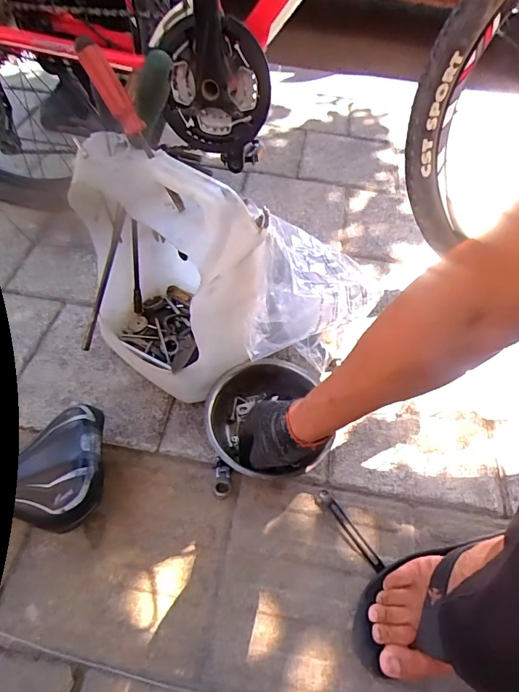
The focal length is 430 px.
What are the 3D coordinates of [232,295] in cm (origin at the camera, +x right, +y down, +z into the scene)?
(-3.7, -6.8, 58.0)

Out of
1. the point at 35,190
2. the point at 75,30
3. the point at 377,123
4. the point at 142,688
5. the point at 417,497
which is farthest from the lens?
the point at 377,123

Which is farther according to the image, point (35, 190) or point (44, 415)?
point (35, 190)

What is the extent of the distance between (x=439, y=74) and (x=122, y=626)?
842mm

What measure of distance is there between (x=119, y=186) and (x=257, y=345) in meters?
0.25

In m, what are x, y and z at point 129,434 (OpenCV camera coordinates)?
(-0.193, 0.131, 0.638)

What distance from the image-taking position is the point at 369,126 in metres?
1.24

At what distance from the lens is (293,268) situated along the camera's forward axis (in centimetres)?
58.4

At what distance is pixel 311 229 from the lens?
3.090 feet

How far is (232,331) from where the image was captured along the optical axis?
617 millimetres

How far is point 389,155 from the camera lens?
45.43 inches

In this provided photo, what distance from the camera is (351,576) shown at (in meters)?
0.55

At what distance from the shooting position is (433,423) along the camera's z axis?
67.9 centimetres

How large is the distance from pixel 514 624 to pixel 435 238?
66.4 centimetres

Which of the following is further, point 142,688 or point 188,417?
point 188,417

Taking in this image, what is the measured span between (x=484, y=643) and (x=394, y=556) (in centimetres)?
26.7

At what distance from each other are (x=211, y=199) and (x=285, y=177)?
684 mm

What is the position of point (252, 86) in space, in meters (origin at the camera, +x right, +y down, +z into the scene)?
(-0.010, -0.392, 0.649)

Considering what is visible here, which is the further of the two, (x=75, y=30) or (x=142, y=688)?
(x=75, y=30)

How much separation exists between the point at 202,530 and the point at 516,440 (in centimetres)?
51.2

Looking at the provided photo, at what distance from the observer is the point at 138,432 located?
640 millimetres

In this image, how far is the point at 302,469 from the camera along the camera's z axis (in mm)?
566

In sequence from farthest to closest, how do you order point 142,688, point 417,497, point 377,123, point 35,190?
point 377,123 → point 35,190 → point 417,497 → point 142,688
